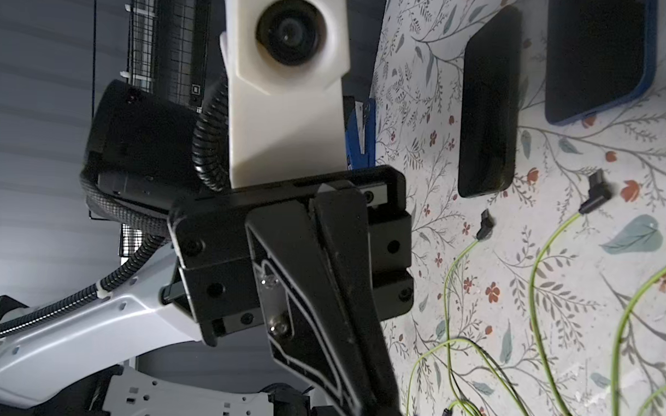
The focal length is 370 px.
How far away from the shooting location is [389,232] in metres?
0.175

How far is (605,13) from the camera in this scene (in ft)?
0.684

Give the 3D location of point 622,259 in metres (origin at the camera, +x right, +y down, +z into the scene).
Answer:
(0.162, 0.027, 0.182)

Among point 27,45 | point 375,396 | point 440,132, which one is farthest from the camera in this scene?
point 27,45

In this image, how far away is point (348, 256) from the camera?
122 millimetres

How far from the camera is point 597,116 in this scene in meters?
0.212

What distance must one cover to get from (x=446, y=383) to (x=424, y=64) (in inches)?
14.00

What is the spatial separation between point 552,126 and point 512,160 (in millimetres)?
40

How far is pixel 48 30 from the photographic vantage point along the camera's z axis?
2.096 feet

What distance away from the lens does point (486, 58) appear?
321mm

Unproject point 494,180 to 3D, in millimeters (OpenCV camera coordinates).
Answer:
(135, -21, 291)

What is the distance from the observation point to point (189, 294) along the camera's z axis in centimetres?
15.2

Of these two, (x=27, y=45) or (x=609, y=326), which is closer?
(x=609, y=326)

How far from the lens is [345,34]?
0.405ft

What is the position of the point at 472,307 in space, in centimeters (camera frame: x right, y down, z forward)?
(12.5, 8.3, 30.6)

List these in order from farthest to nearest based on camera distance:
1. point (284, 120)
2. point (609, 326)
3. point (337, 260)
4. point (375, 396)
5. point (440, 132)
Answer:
1. point (440, 132)
2. point (609, 326)
3. point (284, 120)
4. point (337, 260)
5. point (375, 396)

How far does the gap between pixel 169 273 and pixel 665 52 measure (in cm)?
33.2

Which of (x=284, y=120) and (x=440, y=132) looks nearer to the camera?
(x=284, y=120)

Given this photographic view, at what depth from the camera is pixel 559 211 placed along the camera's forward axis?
23.0 cm

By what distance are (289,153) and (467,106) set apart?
25.1 cm

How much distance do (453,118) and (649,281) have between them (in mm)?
253

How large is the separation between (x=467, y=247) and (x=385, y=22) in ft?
1.500
